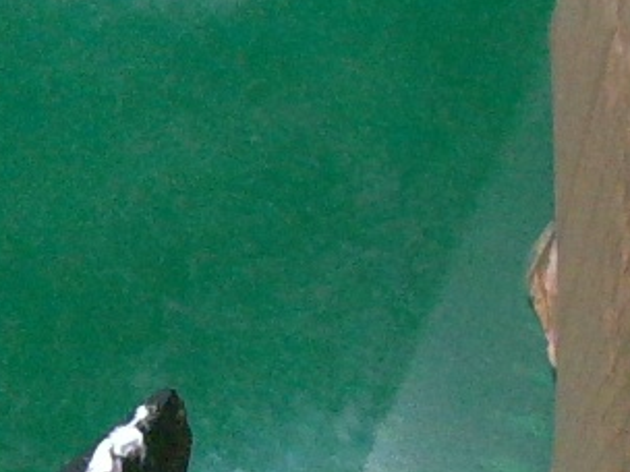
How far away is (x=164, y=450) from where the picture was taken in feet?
0.324

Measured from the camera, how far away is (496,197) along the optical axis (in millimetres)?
363

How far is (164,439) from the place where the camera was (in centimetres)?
9.9

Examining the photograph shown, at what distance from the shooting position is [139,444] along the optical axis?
92 mm

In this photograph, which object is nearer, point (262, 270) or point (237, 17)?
point (262, 270)

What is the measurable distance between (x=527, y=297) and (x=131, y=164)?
18.9 centimetres

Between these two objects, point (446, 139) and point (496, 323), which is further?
point (446, 139)

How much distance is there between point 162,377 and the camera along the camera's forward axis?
1.099 ft

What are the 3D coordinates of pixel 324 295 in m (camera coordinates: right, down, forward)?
(0.005, 0.024, 0.346)

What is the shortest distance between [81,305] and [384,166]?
0.455 ft

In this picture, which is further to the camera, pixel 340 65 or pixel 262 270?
pixel 340 65

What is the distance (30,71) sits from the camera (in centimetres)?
44.3

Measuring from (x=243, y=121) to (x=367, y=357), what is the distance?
14.0 centimetres

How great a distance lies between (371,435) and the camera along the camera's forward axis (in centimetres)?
30.9

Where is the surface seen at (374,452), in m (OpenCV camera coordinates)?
(0.022, 0.079, 0.305)

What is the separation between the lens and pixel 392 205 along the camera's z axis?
1.206 ft

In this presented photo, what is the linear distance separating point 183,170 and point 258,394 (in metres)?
0.119

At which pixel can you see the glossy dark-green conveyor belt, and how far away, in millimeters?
(199, 166), 394 millimeters
